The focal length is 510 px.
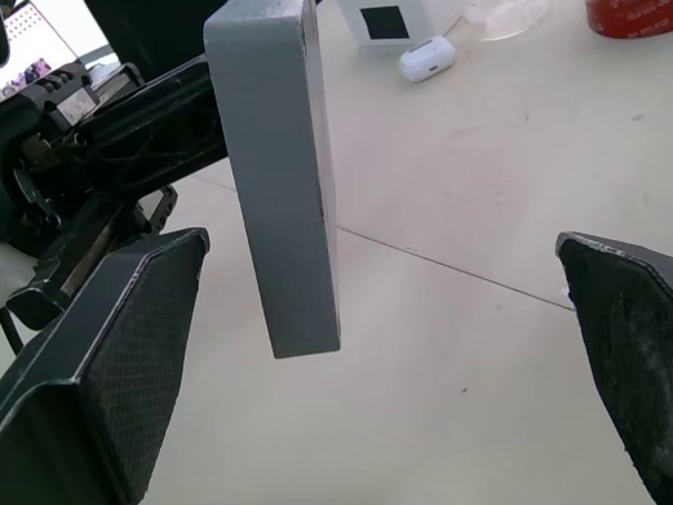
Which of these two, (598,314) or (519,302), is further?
(519,302)

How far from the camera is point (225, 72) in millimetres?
84

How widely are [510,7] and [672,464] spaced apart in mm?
486

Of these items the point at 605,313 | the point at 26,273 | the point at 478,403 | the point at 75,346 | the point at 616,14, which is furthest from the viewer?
the point at 616,14

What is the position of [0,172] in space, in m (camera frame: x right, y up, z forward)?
(-0.085, 0.020, 0.127)

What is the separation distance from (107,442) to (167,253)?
0.107 ft

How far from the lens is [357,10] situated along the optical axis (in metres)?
0.56

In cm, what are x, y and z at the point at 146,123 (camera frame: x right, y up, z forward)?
(-5.0, 3.4, 13.1)

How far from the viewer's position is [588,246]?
9.1 centimetres

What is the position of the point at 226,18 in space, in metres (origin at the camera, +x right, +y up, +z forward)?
(-0.018, 0.039, 0.082)

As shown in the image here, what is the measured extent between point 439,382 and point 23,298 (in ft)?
0.68

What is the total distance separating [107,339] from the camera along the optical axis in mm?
63

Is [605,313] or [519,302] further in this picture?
[519,302]

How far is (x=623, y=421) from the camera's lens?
79 millimetres

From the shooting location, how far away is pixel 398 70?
528mm

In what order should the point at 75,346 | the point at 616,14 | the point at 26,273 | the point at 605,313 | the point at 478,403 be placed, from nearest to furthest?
the point at 75,346 < the point at 605,313 < the point at 26,273 < the point at 478,403 < the point at 616,14

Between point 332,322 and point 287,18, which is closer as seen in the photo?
point 287,18

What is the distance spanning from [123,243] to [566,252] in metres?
0.12

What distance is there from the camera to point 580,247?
0.09 m

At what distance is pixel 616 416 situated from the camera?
0.08 meters

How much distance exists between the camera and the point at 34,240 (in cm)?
13.6

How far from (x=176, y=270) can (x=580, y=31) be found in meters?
0.45

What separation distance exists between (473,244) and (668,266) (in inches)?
9.85
